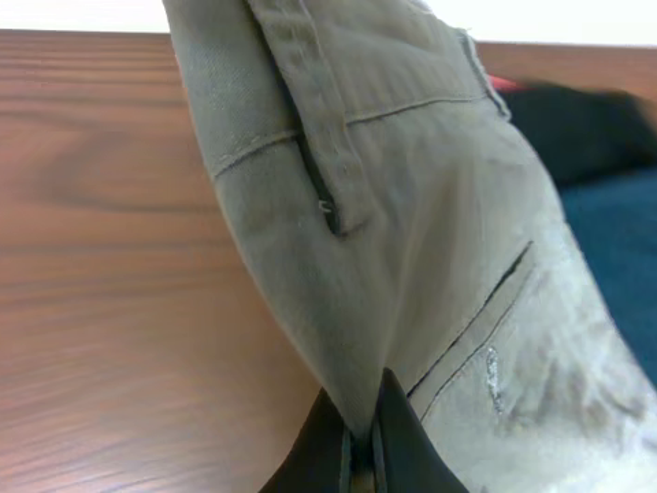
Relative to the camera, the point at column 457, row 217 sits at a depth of 10.1 inches.
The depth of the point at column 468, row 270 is 10.0 inches.
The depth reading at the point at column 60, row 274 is 9.9 inches.
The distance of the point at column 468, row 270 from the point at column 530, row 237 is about 2.1 inches.
